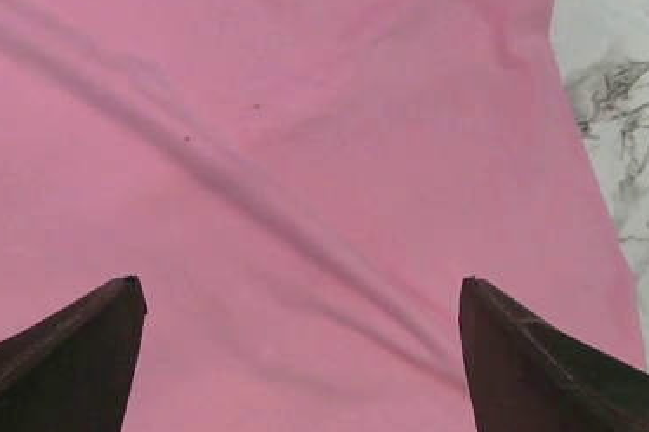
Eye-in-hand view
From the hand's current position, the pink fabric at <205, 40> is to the left.
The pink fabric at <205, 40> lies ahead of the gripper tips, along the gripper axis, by 0.184 m.
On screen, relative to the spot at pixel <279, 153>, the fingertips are lower.
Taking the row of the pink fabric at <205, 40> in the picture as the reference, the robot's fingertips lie below it.
